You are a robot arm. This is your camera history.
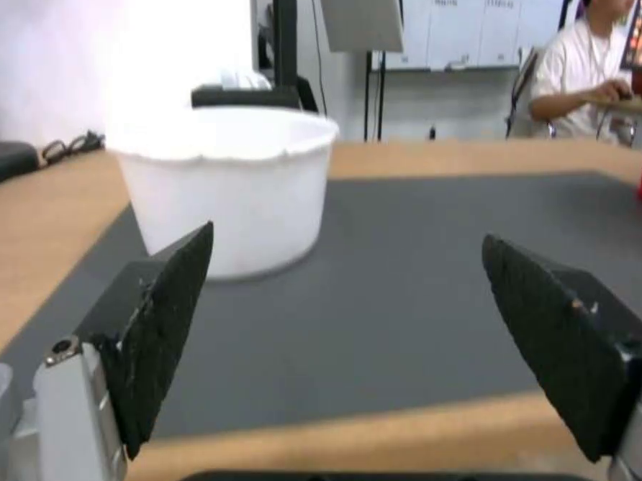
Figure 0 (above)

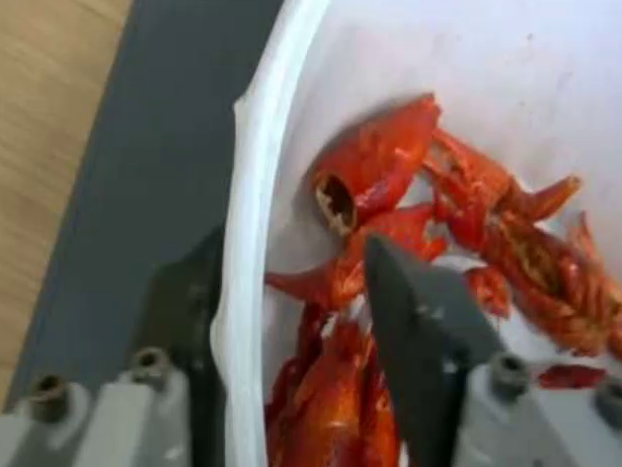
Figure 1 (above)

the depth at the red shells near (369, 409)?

Approx. 5.9 in.

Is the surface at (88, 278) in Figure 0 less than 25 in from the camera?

Yep.

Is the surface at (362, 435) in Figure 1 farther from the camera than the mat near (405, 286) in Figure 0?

Nope.

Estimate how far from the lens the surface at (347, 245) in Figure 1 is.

Approx. 6.5 in.

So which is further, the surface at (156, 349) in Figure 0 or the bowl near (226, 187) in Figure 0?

The bowl near (226, 187) in Figure 0.

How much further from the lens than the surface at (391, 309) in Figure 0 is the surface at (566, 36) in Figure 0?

Approx. 63.5 in.

